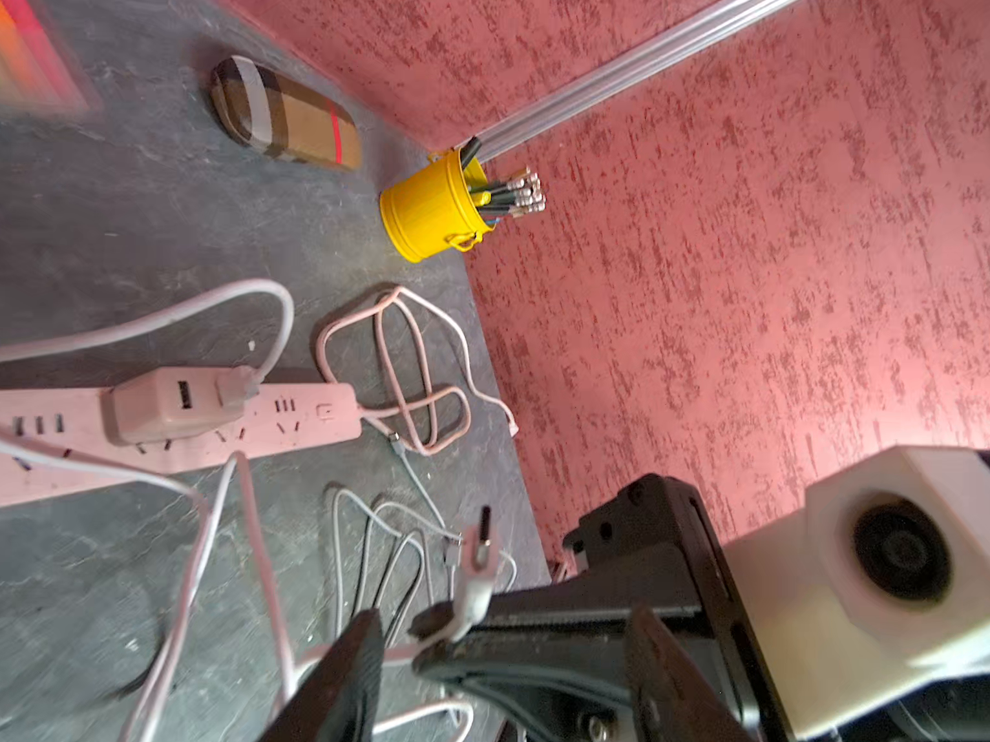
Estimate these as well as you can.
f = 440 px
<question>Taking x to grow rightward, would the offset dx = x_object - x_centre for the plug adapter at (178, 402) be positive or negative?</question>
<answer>negative</answer>
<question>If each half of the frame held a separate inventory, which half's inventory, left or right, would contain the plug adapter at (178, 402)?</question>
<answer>left</answer>
